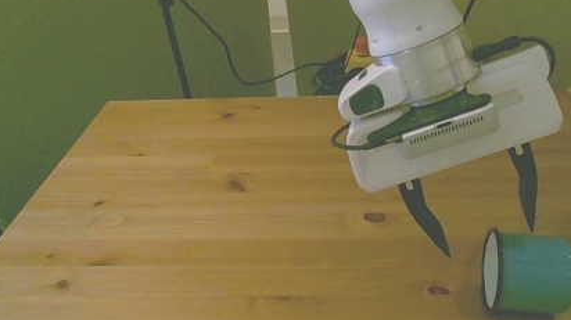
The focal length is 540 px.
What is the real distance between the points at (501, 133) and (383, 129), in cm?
10.7
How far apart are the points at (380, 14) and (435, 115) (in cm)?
10.9
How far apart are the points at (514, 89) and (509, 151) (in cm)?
6.2
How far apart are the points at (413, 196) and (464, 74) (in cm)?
13.6
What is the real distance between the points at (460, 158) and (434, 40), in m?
0.120
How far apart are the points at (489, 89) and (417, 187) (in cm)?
11.9
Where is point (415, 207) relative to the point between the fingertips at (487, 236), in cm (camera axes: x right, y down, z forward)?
-7.5, -3.2, -1.6
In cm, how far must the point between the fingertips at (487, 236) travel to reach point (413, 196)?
9.1
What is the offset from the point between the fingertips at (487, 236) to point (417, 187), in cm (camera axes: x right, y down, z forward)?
-7.4, -5.2, -2.4
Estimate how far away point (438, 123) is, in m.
0.500
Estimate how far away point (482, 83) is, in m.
0.480
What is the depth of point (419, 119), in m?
0.501
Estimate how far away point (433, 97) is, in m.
0.463
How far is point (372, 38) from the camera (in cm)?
47.1
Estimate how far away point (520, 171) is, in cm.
51.3
